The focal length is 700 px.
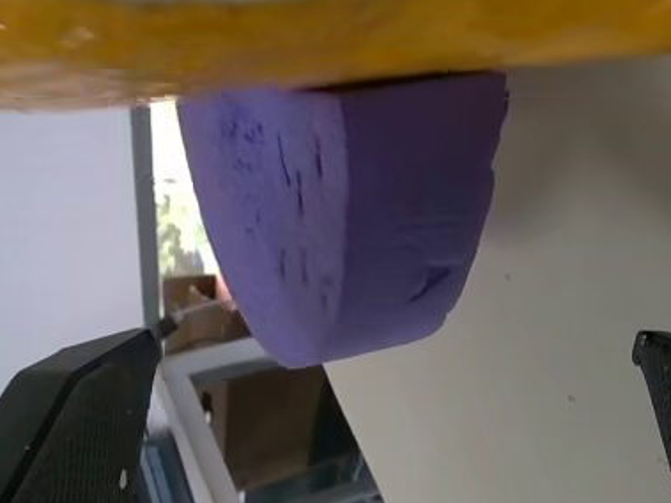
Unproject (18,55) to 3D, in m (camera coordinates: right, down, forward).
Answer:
(-0.028, -0.017, 0.062)

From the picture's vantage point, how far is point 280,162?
101mm

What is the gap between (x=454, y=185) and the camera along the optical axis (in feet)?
0.302

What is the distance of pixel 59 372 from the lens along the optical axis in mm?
75

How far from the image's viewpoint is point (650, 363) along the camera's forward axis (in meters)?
0.099

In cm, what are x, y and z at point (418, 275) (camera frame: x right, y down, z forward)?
(1.2, 0.4, 10.2)

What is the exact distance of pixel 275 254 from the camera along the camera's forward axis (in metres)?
0.119

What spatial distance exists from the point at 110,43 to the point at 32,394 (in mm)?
36

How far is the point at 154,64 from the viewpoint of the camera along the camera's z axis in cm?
6.5

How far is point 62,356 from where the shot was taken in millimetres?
82

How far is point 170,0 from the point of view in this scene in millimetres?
59

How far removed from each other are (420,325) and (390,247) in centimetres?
2.2

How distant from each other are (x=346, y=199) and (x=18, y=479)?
0.155 feet

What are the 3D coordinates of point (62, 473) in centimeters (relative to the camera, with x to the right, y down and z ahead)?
(-2.7, 2.2, 6.8)

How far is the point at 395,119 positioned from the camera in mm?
81
